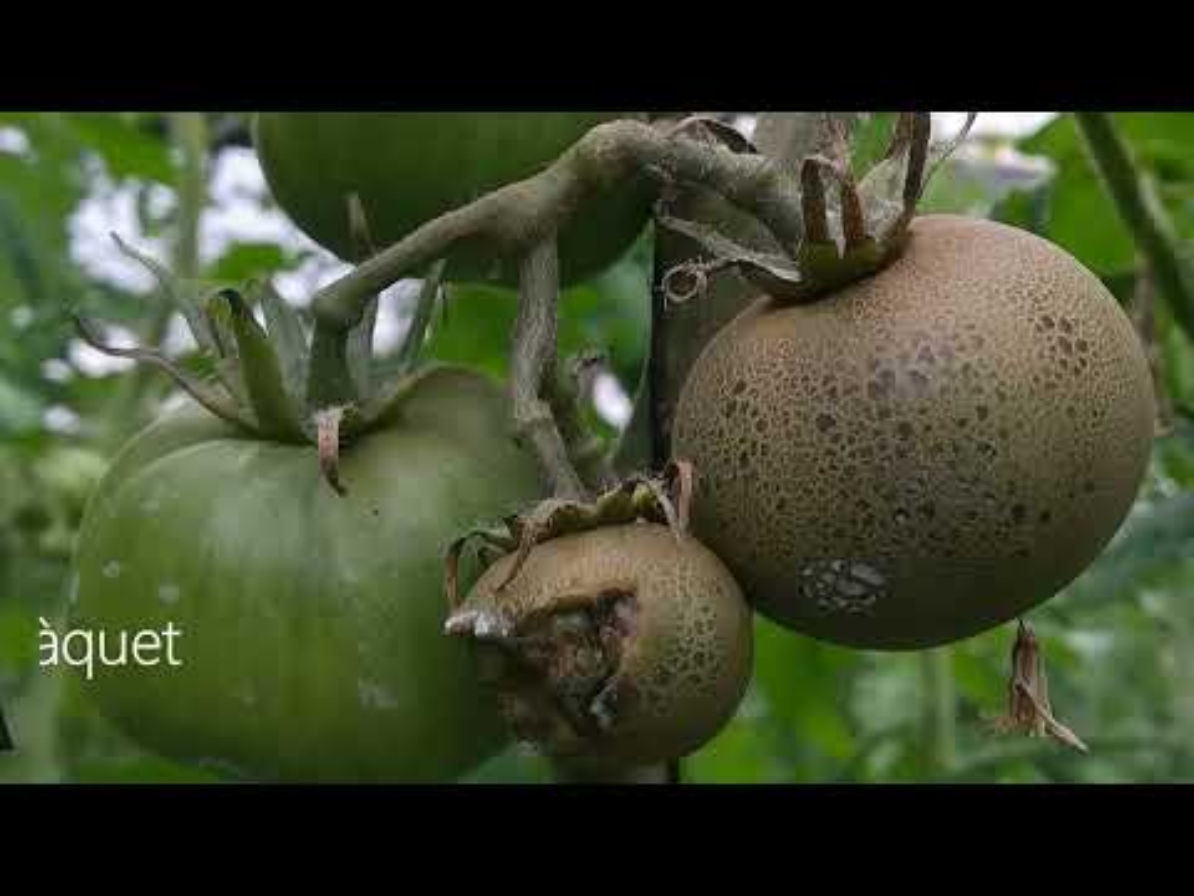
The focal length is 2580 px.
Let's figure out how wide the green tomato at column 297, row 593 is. ~73 mm
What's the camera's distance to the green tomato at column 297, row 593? ~378 mm
